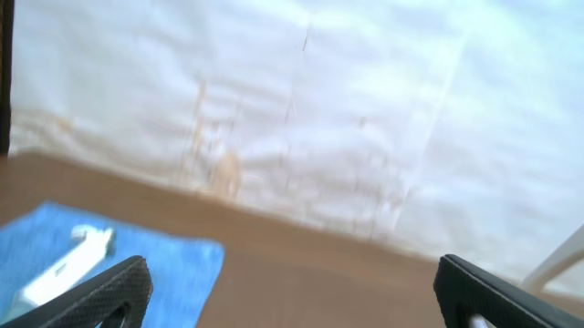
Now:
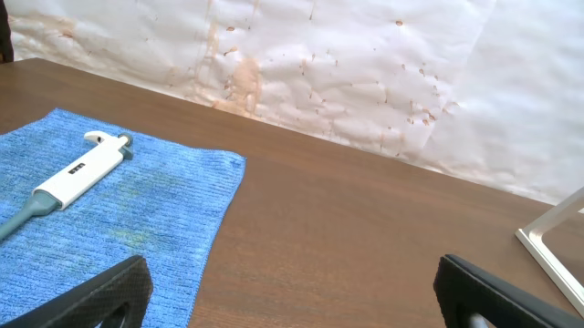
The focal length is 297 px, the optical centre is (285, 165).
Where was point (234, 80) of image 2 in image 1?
[217, 170]
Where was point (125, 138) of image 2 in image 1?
[109, 233]
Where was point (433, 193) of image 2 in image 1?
[405, 276]
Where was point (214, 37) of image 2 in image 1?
[200, 133]
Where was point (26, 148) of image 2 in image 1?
[11, 246]
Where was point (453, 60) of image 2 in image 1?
[410, 153]
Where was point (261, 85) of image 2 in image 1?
[242, 174]
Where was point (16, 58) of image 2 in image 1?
[12, 150]
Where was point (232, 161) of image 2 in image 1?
[211, 252]
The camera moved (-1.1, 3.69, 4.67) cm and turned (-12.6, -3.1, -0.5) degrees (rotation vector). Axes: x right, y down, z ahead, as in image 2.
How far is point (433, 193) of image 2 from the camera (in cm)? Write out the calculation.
In image 1: (405, 276)
Lens distortion: small
With the camera's turn undone = (405, 276) rotated by (12.6, 3.1, 0.5) degrees = (416, 209)
Parallax in x = 416 - 433 = -17 px
Pixels from centre = 416 - 285 = 131 px
Depth = (focal length * move right - pixels from centre * move ahead) / parallax = (297 * (-1.1) - 131 * 4.67) / (-17) = (-326.7 - 611.77) / (-17) = -938.47 / (-17) = 55.2 cm
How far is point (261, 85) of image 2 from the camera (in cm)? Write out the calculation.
In image 1: (242, 174)
Lens distortion: small
With the camera's turn undone = (242, 174) rotated by (12.6, 3.1, 0.5) degrees = (258, 108)
Parallax in y = 108 - 85 = 23 px
Pixels from centre = 108 - 165 = -57 px
Depth = (focal length * move down - pixels from centre * move ahead) / parallax = (297 * 3.69 - (-57) * 4.67) / 23 = (1095.93 - (-266.19)) / 23 = 1362.12 / 23 = 59.2 cm
